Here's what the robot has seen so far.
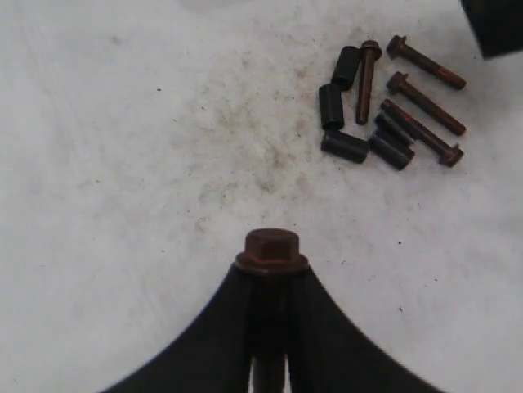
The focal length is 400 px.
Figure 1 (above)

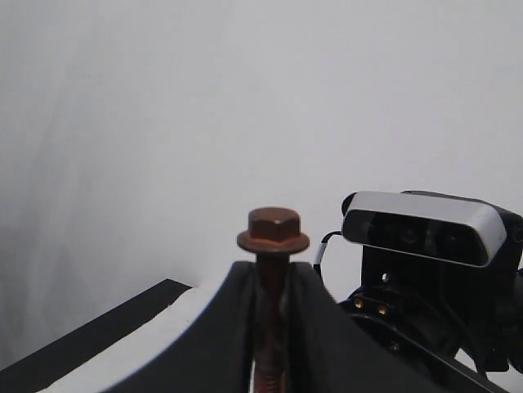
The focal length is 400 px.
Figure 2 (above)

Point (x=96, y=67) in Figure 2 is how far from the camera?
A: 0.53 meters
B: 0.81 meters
B
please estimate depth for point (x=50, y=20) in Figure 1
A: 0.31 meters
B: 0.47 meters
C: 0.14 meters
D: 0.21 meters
A
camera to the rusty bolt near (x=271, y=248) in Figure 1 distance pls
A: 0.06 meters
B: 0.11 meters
B
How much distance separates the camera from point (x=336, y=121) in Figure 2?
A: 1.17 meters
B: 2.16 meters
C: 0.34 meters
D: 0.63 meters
D
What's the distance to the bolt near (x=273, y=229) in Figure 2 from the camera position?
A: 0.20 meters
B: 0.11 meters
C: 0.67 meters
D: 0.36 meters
B
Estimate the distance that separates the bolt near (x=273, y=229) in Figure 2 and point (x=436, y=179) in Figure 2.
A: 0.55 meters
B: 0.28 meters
A
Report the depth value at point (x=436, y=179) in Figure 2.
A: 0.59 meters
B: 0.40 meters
A
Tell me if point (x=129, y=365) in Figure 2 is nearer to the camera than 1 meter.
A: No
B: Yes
B
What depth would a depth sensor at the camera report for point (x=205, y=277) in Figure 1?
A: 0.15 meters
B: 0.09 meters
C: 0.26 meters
C
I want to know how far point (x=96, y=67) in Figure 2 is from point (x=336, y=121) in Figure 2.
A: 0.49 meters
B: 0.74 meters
A
